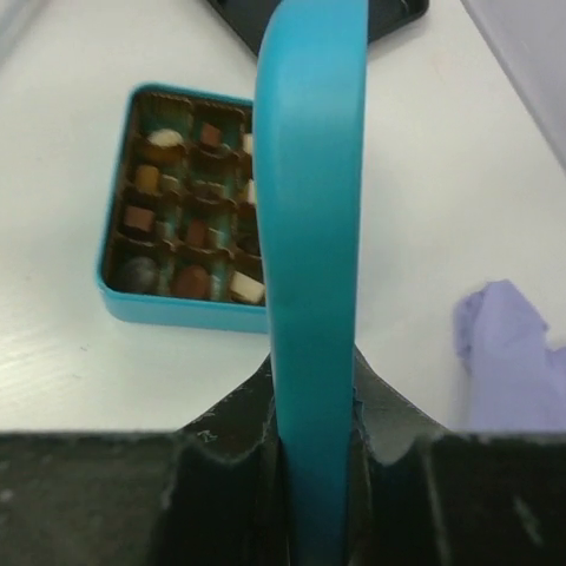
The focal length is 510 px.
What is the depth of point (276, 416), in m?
0.080
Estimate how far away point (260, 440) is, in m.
0.074
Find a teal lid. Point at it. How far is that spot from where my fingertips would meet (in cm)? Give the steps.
Where the fingertips would meet: at (315, 342), depth ~ 15.0 cm
Teal lid: at (310, 67), depth ~ 5.8 cm
Ahead = object depth - fingertip depth = 5.8 - 15.0 = -9.2 cm
Right of the fingertips ~ 0.0 cm
Down from the fingertips ~ -4.1 cm
Distance = sqrt(ahead**2 + right**2 + down**2) = sqrt((-9.2)**2 + 0.0**2 + (-4.1)**2) = 10.1 cm
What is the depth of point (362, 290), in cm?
45.5
